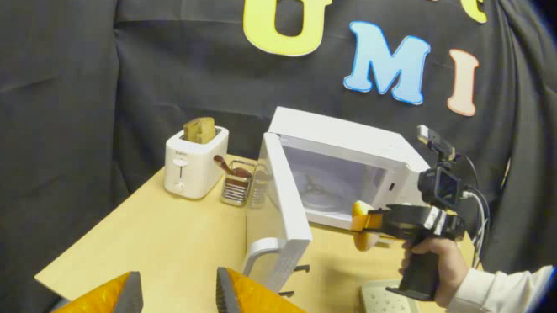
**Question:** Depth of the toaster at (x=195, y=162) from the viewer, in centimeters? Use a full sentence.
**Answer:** In this image, the depth of the toaster at (x=195, y=162) is roughly 68.8 centimeters.

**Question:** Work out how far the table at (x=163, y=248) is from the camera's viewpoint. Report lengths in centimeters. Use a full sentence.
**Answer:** In camera coordinates, the table at (x=163, y=248) has a depth of 53.0 centimeters.

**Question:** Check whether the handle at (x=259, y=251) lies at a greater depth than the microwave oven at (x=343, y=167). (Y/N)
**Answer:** N

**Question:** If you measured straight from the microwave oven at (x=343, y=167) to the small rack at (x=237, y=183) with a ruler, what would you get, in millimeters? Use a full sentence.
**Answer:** The 3D distance between the microwave oven at (x=343, y=167) and the small rack at (x=237, y=183) comes to 341 millimeters.

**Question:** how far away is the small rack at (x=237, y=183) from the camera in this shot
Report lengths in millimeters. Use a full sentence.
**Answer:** Measured from the camera, the small rack at (x=237, y=183) is 745 millimeters away.

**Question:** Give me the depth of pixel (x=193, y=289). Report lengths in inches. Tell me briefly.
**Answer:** Measured from the camera, pixel (x=193, y=289) is 17.8 inches away.

